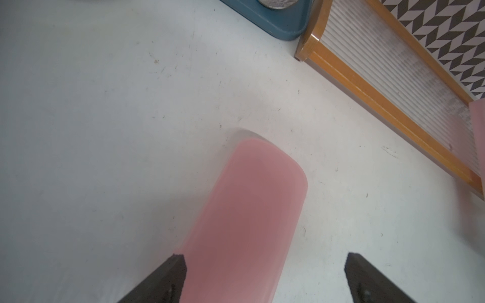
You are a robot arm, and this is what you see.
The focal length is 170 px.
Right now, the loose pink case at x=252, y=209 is 5 centimetres from the gripper tips.
